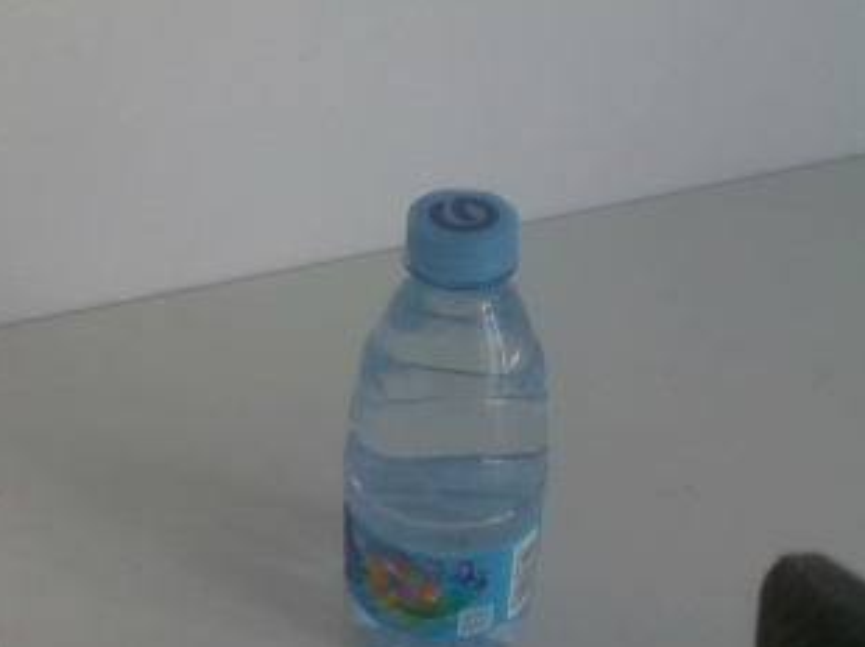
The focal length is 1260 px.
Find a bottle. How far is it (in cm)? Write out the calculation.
Location: (445, 455)
Endpoints: (350, 432), (545, 432)
Size in the image = 545 - 350 = 195 px
True size ≈ 5.7 cm
Depth = focal length × true size / size in the image = 1260 × 5.7 / 195 = 36.8 cm
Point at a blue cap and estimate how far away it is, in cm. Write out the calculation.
Location: (459, 218)
Endpoints: (405, 239), (514, 239)
Size in the image = 514 - 405 = 109 px
True size ≈ 2.9 cm
Depth = focal length × true size / size in the image = 1260 × 2.9 / 109 = 33.5 cm
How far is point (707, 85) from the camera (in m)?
0.659
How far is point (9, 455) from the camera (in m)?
0.498
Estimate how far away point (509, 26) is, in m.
0.593
